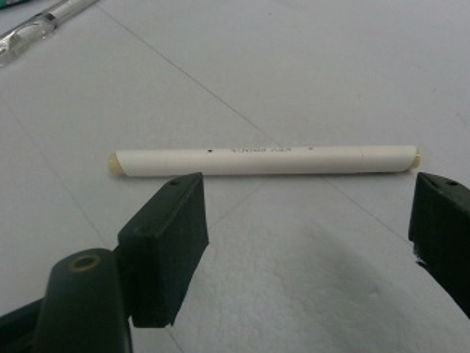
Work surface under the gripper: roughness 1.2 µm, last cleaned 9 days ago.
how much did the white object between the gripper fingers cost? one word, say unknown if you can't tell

Unknown

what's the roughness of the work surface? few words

1.2 µm

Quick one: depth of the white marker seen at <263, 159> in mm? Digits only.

151

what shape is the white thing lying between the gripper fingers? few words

long, thin cylinder

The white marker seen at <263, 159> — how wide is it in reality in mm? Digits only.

12

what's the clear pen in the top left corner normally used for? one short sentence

It's used for writing.

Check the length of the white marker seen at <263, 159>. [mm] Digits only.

149

